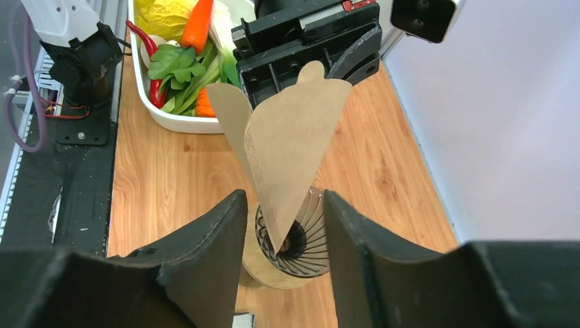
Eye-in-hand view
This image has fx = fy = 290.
Q: Range to pixel 414,171, in cm?
A: 73.7
Q: How far is pixel 350,285 from where the picture was taken, in cm?
A: 8.9
Q: Verify: pixel 518,35 has smaller depth from the camera than pixel 25,53.
A: Nope
Q: Depth of pixel 70,63 from the viewer, in cm?
A: 39.7
Q: Measure pixel 538,81 to pixel 350,285, straight line. In cm, please.
A: 69.1
